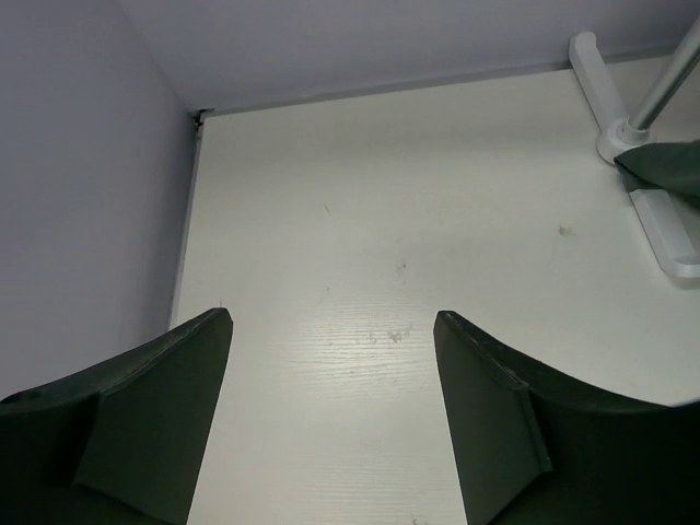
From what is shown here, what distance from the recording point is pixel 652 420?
4.3cm

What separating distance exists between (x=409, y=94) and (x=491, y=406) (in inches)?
24.25

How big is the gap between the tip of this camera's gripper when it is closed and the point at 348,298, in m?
0.362

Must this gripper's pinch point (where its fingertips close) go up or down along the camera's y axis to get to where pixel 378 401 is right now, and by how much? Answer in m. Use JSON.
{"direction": "down", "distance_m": 0.124}

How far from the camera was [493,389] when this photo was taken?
0.290 ft

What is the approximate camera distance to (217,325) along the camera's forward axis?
0.446ft

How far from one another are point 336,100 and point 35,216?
433mm

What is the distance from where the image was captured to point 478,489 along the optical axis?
0.328 feet

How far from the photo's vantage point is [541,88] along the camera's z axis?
597 millimetres

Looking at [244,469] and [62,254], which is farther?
[244,469]

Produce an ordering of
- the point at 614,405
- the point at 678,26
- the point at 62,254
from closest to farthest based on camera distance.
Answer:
the point at 614,405 < the point at 62,254 < the point at 678,26

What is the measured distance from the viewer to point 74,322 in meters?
0.416

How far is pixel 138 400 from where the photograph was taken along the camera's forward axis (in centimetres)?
8.7

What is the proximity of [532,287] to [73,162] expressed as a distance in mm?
509

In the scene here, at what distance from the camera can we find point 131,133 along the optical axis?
0.538m

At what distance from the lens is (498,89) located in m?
0.608

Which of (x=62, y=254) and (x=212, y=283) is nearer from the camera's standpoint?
(x=62, y=254)

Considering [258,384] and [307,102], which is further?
[307,102]

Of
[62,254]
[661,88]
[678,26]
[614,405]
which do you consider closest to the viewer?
[614,405]

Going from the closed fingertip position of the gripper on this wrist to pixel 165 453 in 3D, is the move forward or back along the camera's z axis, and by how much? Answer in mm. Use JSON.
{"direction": "back", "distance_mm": 51}

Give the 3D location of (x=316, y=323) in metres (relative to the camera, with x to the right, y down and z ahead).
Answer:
(-0.034, 0.063, 0.505)

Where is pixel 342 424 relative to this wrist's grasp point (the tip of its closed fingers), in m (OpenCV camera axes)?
(0.003, 0.148, 0.303)

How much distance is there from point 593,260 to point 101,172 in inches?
22.22

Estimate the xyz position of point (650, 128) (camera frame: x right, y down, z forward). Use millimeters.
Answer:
(363, -168, 503)

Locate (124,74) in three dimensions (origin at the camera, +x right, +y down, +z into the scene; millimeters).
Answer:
(-279, -246, 533)

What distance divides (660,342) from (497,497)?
1.498ft

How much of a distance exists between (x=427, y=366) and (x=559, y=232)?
22.6cm
